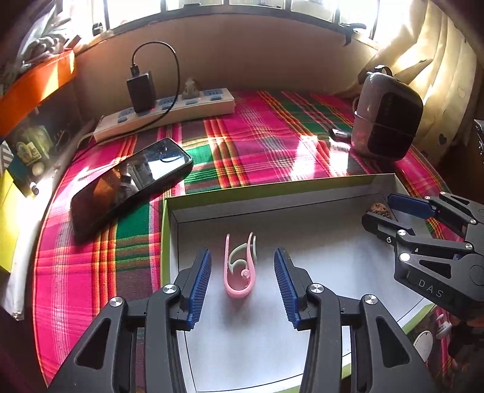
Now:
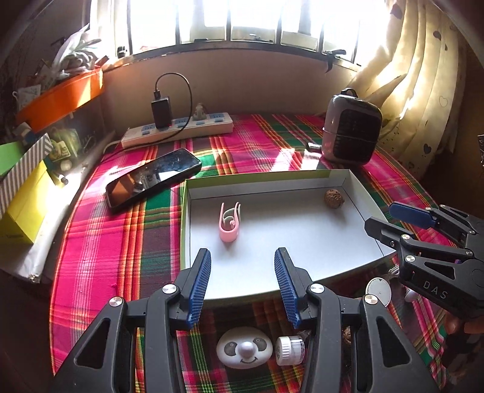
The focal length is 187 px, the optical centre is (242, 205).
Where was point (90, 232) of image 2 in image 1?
[57, 268]
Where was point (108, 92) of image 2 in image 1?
[82, 76]
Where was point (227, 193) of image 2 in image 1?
[232, 211]
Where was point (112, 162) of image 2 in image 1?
[83, 161]
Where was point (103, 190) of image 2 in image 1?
[69, 206]
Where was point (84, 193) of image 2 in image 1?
[51, 208]
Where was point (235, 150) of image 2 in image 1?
[239, 137]
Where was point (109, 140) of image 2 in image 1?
[86, 131]
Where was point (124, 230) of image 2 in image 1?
[92, 270]
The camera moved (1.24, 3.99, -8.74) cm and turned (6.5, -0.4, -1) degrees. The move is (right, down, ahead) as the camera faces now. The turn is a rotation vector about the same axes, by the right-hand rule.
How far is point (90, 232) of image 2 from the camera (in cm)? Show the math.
Same point in image 1: (57, 268)
Lens distortion: too large to triangulate
Depth: about 19.8 cm
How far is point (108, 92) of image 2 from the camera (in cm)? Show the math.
Same point in image 1: (82, 76)
Lens distortion: too large to triangulate
Depth: about 36.2 cm
